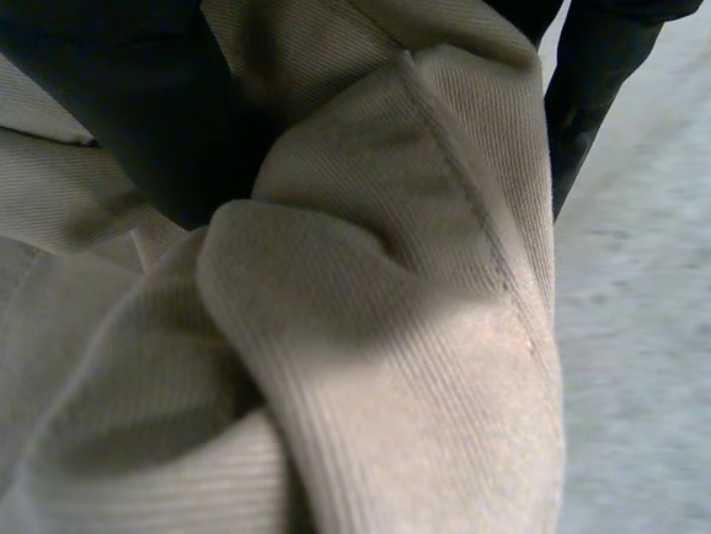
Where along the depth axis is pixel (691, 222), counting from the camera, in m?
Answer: 0.520 m from the camera.
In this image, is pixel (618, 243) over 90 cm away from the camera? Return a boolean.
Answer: false
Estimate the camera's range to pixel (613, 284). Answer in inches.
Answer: Looks like 20.9 in.
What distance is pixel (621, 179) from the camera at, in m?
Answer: It's roughly 0.555 m from the lens.
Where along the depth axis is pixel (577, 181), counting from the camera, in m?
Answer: 0.571 m from the camera.
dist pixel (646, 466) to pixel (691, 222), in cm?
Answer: They're about 26.4 cm apart.
